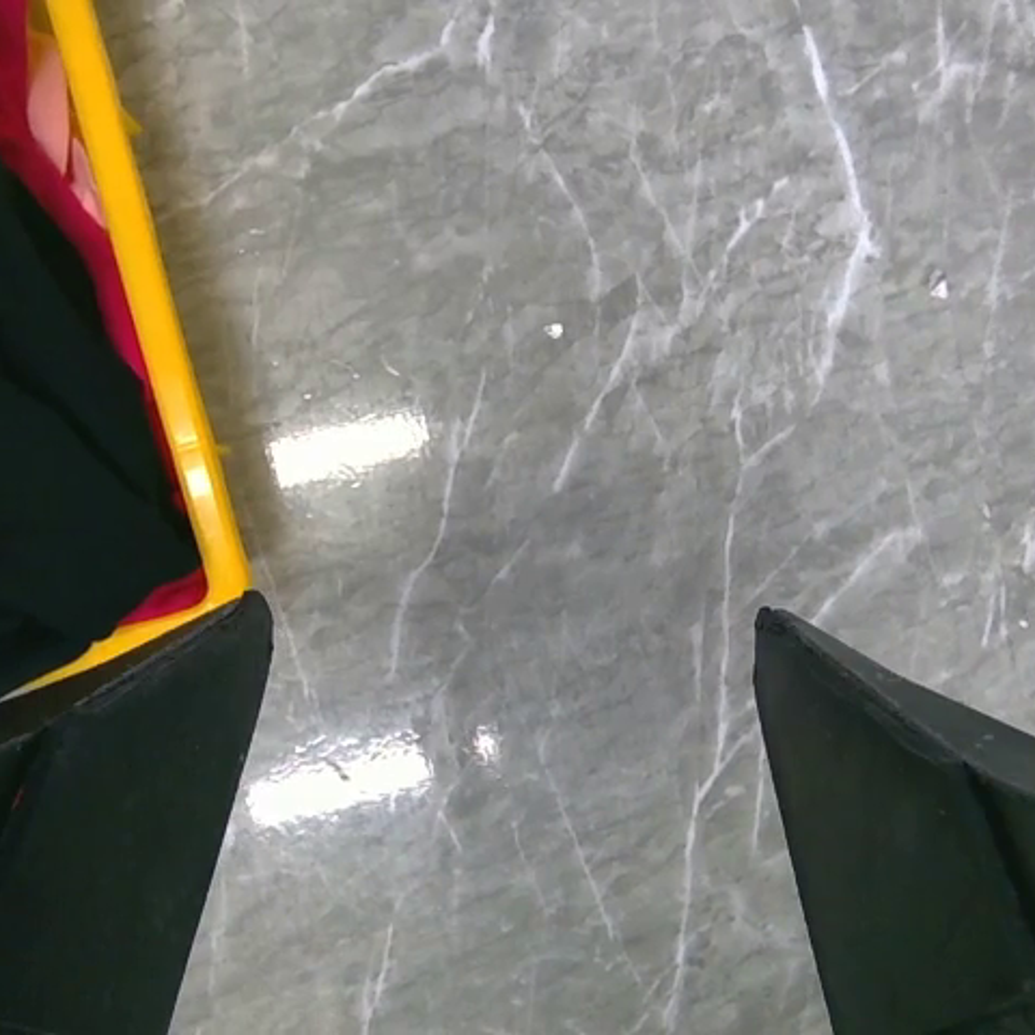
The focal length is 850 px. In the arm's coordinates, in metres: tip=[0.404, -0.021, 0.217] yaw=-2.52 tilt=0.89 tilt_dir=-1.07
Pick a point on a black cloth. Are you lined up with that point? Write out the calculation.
Black cloth: at (20, 522)
Where the gripper would land, going straight down: (458, 564)
Offset right in the picture ≈ -0.127 m
Offset up in the picture ≈ 0.016 m
Picture right, in the arm's axes = (cos(yaw), sin(yaw)) = (cos(-2.52), sin(-2.52)) = (-0.813, -0.582)
Picture up, in the arm's axes = (-sin(yaw), cos(yaw)) = (0.582, -0.813)
Move = offset right * picture right + offset up * picture up = -0.127 * (-0.813, -0.582) + 0.016 * (0.582, -0.813) = (0.113, 0.061) m
New position = tip + move = (0.404, -0.021) + (0.113, 0.061) = (0.517, 0.040) m
Distance to move = sqrt(0.113^2 + 0.061^2) = 0.128 m
Lined up (within 0.02 m)? 0.128 >= 0.02, so no
